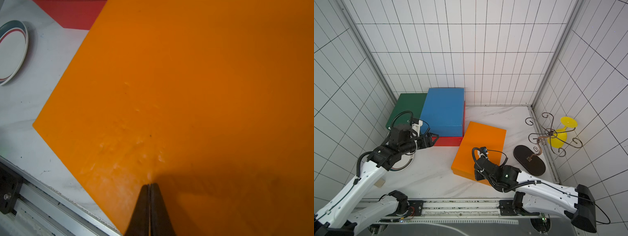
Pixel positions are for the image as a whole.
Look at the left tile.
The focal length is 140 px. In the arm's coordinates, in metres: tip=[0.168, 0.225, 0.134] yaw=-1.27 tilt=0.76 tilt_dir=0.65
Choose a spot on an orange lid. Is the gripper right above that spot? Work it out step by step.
Orange lid: pixel (214, 95)
Going straight down, the gripper lands at: (152, 191)
Offset right in the picture ≈ 0.044 m
Offset up in the picture ≈ 0.058 m
Picture right, in the arm's axes = (cos(yaw), sin(yaw)) = (cos(-1.27), sin(-1.27)) = (0.296, -0.955)
Picture up, in the arm's axes = (-sin(yaw), cos(yaw)) = (0.955, 0.296)
Move = offset right × picture right + offset up × picture up = 0.044 × (0.296, -0.955) + 0.058 × (0.955, 0.296) = (0.068, -0.025) m
Goal = tip + move = (0.168, 0.225) + (0.068, -0.025) = (0.236, 0.200) m
Distance to move = √(0.068² + (-0.025)²) = 0.072 m
Lined up (within 0.02 m)? 0.072 ≥ 0.02, so no
